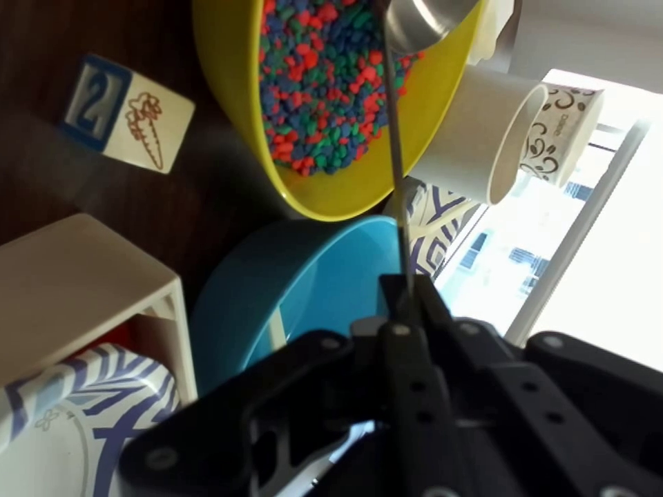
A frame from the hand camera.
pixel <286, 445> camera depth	0.108 m
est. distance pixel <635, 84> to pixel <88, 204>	1.508 m
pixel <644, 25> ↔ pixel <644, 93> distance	0.170 m
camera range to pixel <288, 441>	0.110 m
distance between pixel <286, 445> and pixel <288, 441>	0.002 m
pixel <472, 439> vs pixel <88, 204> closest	Pixel <472, 439>
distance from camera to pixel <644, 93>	1.347 m
